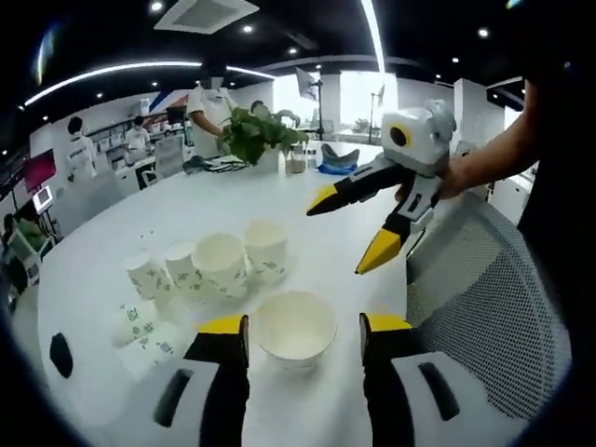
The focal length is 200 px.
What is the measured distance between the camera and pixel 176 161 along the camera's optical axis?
200.2 centimetres

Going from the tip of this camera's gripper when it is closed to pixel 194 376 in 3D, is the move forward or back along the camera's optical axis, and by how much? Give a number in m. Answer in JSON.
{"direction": "back", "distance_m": 0.074}

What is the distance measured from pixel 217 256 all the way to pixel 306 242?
20.2 centimetres

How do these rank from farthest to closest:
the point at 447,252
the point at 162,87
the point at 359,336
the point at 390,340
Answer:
1. the point at 162,87
2. the point at 447,252
3. the point at 359,336
4. the point at 390,340

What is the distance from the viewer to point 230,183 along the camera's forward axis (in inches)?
29.63

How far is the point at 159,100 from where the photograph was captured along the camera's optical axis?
3721 millimetres

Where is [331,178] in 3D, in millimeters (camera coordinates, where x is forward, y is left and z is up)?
(769, -114, 178)

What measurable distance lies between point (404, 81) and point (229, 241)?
6.169 metres

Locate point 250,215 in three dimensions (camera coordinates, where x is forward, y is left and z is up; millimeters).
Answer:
(502, 136, 19)

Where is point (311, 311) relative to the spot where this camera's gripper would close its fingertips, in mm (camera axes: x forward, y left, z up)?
(39, -11, -29)

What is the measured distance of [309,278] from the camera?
0.309 meters

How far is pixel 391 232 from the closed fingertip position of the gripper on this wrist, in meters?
0.099

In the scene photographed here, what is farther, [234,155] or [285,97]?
[285,97]

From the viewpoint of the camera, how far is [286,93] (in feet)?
16.072

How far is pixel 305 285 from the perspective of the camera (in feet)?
0.974

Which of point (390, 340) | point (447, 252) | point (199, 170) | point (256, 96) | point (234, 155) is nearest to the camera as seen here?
point (390, 340)

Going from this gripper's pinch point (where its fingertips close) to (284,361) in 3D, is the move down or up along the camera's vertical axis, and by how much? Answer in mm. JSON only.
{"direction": "down", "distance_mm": 65}

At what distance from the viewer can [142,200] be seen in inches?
26.43

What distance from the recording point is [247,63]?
13.043 ft

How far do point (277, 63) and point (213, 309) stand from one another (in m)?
6.108

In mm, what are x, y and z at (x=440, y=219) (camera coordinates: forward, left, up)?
(285, -244, 6)

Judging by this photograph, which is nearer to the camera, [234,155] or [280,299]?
[280,299]

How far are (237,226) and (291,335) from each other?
358 millimetres

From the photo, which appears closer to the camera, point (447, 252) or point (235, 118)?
point (447, 252)

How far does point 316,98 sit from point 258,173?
1.871 metres

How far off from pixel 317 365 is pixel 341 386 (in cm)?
3.9

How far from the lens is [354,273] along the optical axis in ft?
1.037
